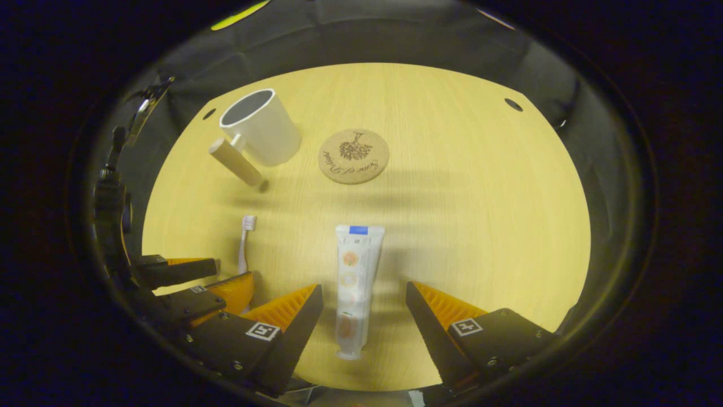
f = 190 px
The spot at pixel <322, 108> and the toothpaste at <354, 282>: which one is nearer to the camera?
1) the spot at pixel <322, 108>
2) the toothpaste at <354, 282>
2
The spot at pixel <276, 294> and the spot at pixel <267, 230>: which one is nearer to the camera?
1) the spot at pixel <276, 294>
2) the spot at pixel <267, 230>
1
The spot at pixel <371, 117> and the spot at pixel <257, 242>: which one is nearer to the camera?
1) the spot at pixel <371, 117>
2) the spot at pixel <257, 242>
2
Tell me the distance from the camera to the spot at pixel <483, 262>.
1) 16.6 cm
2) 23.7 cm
1
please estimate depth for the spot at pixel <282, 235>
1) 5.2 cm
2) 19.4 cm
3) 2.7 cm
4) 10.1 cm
2
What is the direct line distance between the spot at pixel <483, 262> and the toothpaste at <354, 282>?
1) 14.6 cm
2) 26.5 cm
1
